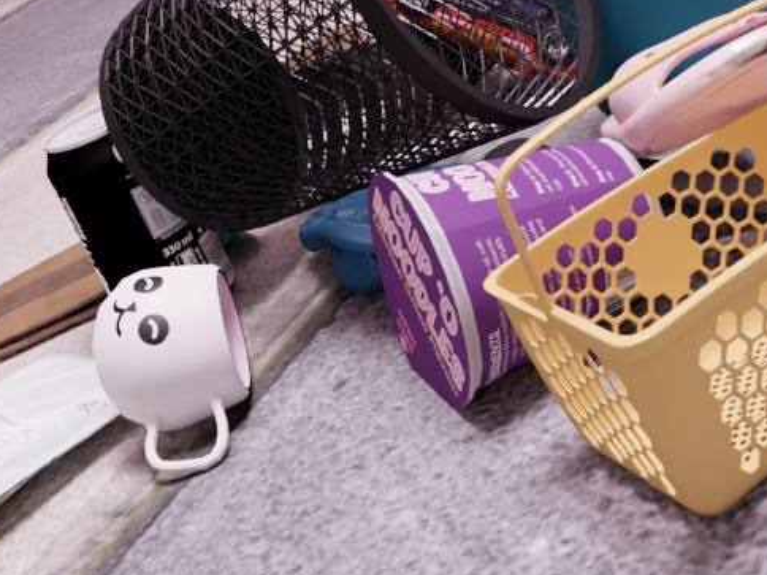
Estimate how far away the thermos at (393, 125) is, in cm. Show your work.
Opposite edges: (289, 210), (492, 133)
Physical size across the view ≈ 16.2 cm
Size in pixels = sqrt((492 - 289)^2 + (210 - 133)^2) = 217 px
Focal length ≈ 1450 px
Distance = focal length * physical size / size in pixels = 1450 * 16.2 / 217 = 108.2 cm
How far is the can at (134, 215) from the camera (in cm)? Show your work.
Opposite edges: (70, 119), (230, 287)
Physical size across the view ≈ 15.1 cm
Size in pixels = sqrt((230 - 70)^2 + (287 - 119)^2) = 232 px
Distance = focal length * physical size / size in pixels = 1450 * 15.1 / 232 = 94.4 cm
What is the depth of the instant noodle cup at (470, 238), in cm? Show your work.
Opposite edges: (372, 179), (634, 177)
Physical size across the view ≈ 13.4 cm
Size in pixels = sqrt((634 - 372)^2 + (179 - 177)^2) = 262 px
Distance = focal length * physical size / size in pixels = 1450 * 13.4 / 262 = 74.2 cm
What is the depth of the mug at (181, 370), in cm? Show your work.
Opposite edges: (172, 265), (170, 478)
Physical size across the view ≈ 11.7 cm
Size in pixels = sqrt((172 - 170)^2 + (478 - 265)^2) = 213 px
Distance = focal length * physical size / size in pixels = 1450 * 11.7 / 213 = 79.6 cm
